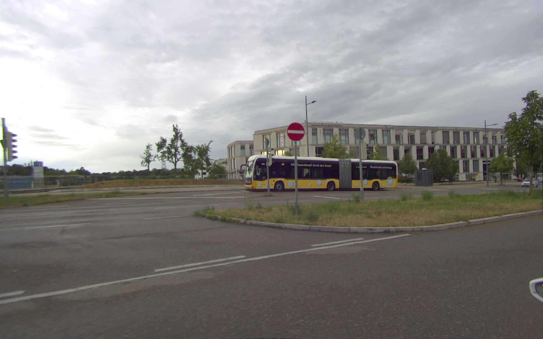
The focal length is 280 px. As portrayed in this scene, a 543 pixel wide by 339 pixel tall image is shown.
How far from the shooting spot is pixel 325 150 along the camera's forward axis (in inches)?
1383

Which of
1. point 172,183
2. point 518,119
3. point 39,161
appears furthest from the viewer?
point 39,161

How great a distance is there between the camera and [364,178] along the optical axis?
101ft

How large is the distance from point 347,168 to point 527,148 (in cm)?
1462

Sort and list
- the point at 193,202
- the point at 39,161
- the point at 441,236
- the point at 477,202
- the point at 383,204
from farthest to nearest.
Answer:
the point at 39,161
the point at 193,202
the point at 477,202
the point at 383,204
the point at 441,236

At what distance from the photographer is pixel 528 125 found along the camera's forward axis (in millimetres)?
17449

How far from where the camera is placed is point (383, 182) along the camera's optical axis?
1253 inches

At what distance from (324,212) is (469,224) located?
14.0ft

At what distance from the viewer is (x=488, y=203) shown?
12.4 m

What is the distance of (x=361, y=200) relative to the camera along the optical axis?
1289cm

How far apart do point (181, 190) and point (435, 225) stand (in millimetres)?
21064

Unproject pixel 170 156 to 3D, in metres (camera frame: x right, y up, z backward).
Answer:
(-12.88, 1.86, -34.65)

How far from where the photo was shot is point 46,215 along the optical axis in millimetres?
10280

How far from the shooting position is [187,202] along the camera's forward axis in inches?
594

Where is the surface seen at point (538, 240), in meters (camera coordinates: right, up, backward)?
(6.11, -1.53, -6.42)

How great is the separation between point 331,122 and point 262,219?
5775 centimetres

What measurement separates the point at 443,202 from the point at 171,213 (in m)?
11.8

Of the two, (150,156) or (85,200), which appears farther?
(150,156)

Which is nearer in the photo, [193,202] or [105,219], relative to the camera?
[105,219]

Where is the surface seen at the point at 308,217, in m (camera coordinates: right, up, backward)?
(0.98, -1.26, -7.89)

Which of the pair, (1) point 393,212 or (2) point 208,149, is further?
(2) point 208,149

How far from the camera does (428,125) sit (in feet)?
246

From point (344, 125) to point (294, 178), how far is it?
41.3 meters
